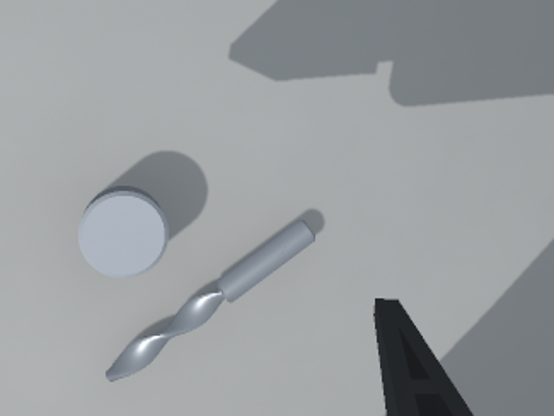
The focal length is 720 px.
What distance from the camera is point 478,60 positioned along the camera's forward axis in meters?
0.283

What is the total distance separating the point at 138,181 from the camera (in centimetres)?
26.1

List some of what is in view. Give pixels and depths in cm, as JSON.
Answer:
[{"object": "cylinder", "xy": [123, 232], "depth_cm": 23.8}]

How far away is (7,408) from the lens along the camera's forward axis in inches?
10.26

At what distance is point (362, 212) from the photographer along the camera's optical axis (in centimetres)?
28.0

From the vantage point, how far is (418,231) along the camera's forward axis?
0.286 m

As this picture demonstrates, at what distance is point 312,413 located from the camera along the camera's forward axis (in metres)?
0.285

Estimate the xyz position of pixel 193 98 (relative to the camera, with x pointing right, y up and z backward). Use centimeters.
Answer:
(-3.0, 4.0, -26.2)

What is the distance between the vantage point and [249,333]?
0.906 feet

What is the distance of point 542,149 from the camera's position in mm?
294
